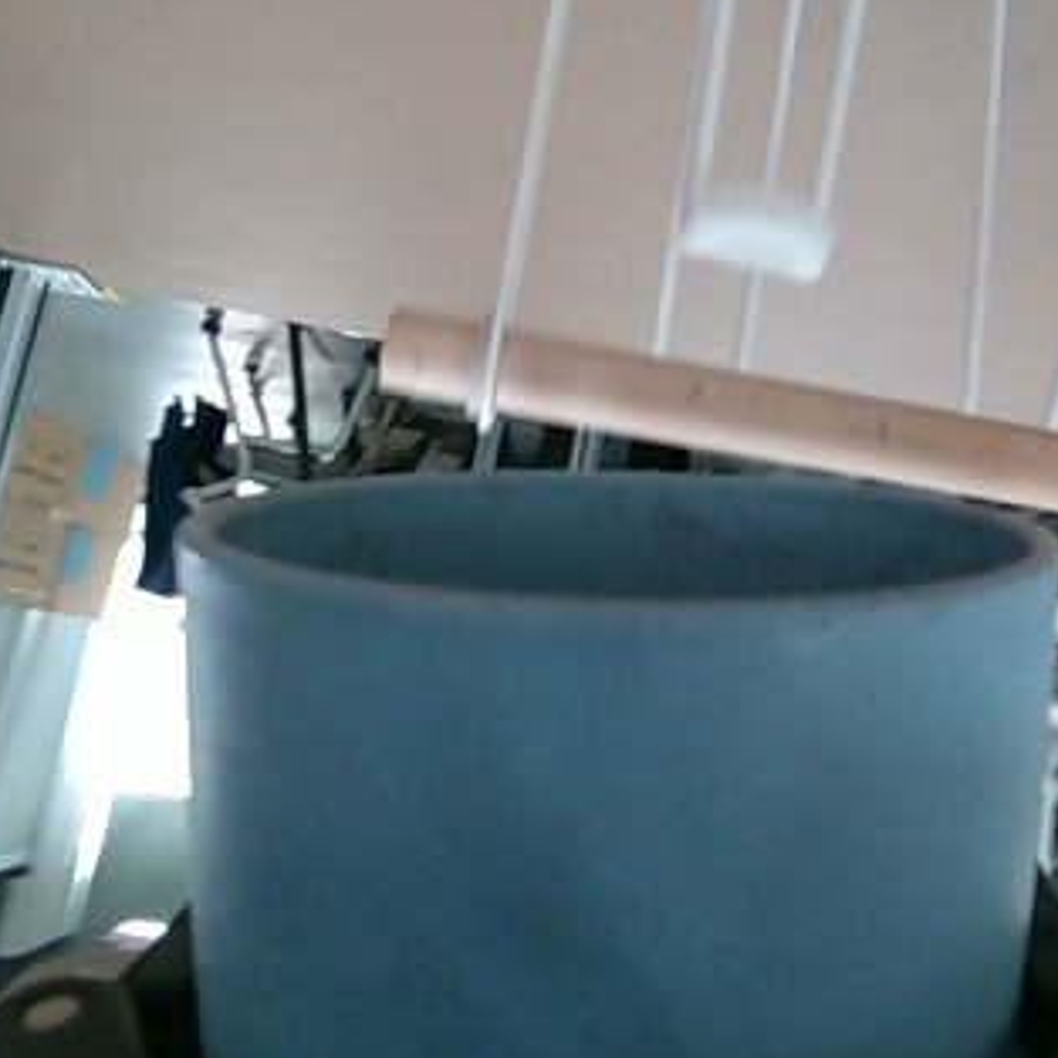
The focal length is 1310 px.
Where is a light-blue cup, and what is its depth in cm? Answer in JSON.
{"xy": [620, 792], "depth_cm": 9.2}
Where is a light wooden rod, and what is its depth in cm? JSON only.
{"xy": [589, 387], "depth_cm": 21.2}
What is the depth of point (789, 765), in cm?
9.5
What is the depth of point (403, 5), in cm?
45.3
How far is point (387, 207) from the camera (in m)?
0.652
